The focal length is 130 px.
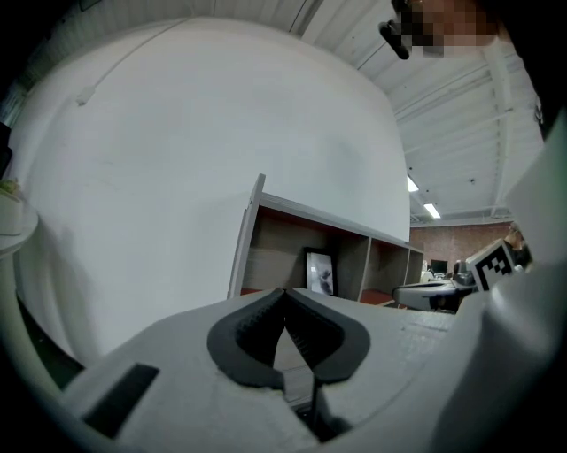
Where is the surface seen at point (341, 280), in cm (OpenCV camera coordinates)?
(17.8, 17.5, 37.9)

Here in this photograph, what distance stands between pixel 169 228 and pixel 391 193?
37.98 inches

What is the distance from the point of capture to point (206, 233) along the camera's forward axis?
12.31 inches

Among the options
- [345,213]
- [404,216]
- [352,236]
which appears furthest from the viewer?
[404,216]

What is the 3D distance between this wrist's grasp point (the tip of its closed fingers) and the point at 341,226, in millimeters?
227

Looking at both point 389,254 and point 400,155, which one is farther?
point 400,155

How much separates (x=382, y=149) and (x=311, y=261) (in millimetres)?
782

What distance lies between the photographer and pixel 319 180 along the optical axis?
0.44 metres

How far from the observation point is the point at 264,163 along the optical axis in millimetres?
374

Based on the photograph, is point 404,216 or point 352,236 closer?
point 352,236

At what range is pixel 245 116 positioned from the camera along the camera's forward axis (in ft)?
1.17

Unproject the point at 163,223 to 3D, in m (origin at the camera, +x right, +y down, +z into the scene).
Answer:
(-0.308, -0.004, 0.273)

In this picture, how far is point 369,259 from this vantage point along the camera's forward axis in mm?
511

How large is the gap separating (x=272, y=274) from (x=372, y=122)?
1012 millimetres

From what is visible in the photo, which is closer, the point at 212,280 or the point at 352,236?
the point at 212,280

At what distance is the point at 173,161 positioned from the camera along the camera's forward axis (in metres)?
0.28

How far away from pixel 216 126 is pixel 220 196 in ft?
0.75

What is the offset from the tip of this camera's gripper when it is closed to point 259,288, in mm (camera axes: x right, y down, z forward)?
(-78, 125, 238)

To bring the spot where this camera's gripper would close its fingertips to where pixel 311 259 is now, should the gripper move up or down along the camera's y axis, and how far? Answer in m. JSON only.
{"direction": "down", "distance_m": 0.051}

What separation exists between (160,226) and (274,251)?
312 mm

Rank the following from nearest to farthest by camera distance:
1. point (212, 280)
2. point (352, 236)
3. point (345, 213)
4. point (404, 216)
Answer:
point (212, 280)
point (352, 236)
point (345, 213)
point (404, 216)

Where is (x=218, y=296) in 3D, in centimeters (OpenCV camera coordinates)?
(-17.5, 19.2, 31.0)

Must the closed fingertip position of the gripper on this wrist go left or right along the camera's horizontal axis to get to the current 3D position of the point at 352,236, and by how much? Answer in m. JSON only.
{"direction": "right", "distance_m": 0.195}

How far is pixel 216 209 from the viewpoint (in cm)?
32.4

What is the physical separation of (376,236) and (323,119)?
1.666 feet

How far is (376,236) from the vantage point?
34.0 centimetres

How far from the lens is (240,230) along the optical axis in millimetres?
325
